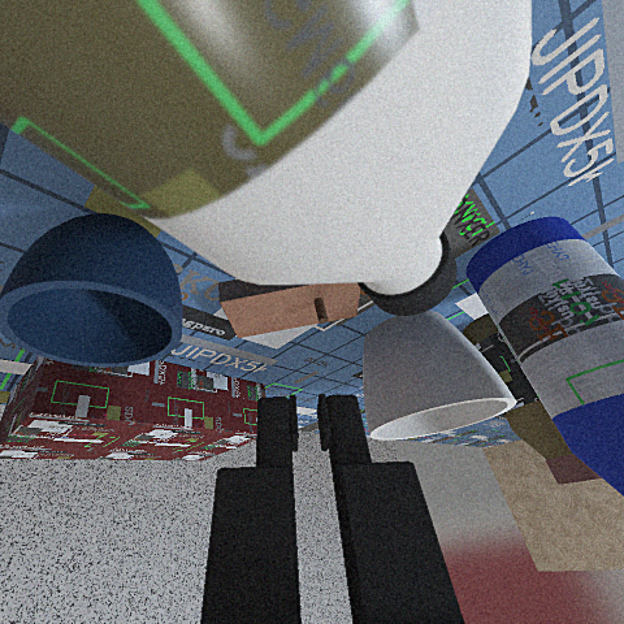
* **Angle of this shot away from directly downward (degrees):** 58
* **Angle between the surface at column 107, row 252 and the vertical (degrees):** 5
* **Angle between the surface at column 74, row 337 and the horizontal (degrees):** 87
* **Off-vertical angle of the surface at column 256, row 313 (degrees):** 90
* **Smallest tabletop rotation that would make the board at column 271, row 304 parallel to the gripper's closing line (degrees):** 7
